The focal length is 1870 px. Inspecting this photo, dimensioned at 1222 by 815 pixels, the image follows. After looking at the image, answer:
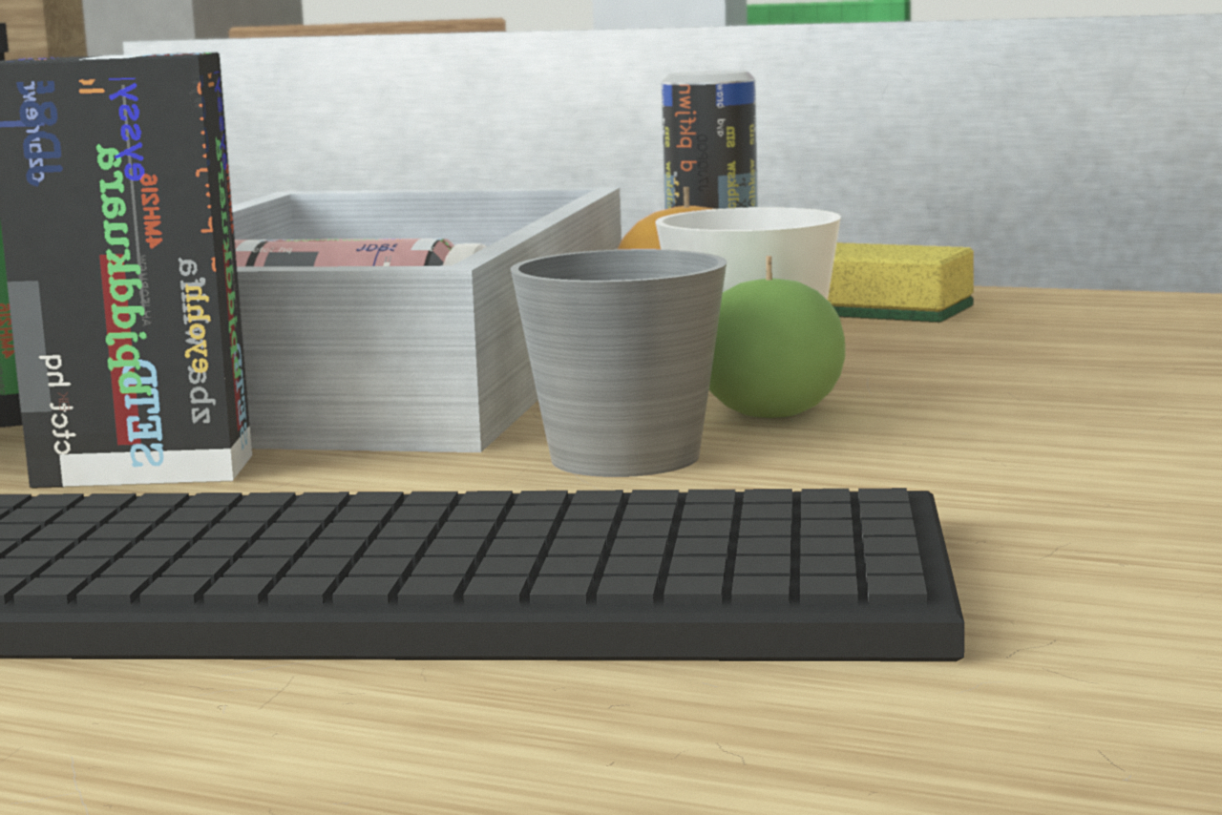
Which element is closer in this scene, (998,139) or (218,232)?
(218,232)

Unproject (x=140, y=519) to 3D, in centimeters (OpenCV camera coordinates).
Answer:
(-15.6, 3.7, 62.0)

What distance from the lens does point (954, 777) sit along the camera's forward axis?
1.442 ft

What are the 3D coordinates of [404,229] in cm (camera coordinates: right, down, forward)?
(-11.6, -10.0, 105.1)

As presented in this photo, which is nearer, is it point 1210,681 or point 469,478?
point 1210,681

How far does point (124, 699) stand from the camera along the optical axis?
1.666 ft

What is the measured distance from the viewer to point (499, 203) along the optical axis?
103.7 cm

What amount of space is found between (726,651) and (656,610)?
0.074 ft

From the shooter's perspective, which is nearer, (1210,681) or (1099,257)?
(1210,681)

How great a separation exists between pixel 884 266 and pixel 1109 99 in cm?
39.0

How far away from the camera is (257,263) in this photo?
87.1 cm

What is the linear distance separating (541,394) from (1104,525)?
0.220 metres

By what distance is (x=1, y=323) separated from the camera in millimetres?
831

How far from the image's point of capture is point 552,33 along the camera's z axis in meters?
1.479

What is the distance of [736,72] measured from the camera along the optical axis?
1047mm

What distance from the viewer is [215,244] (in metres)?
0.713

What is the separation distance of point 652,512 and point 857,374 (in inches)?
11.94
